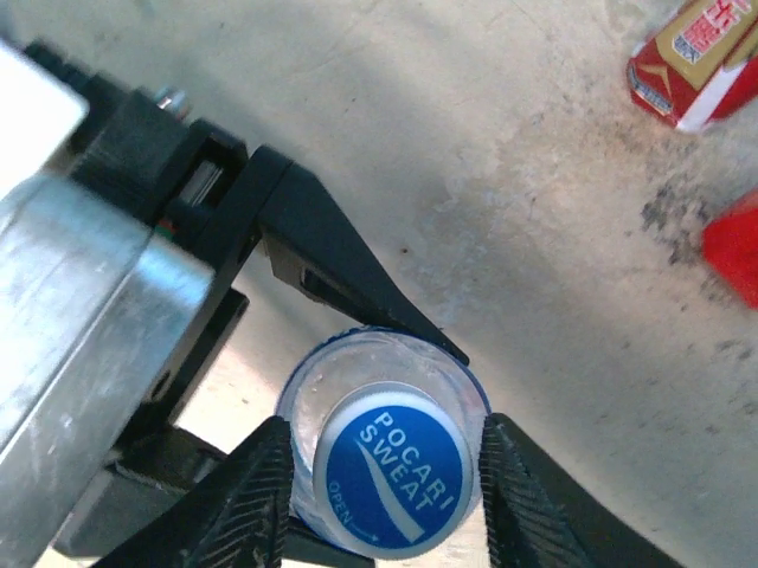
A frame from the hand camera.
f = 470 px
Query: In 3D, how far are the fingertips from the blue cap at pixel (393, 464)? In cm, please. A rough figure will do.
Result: 1 centimeter
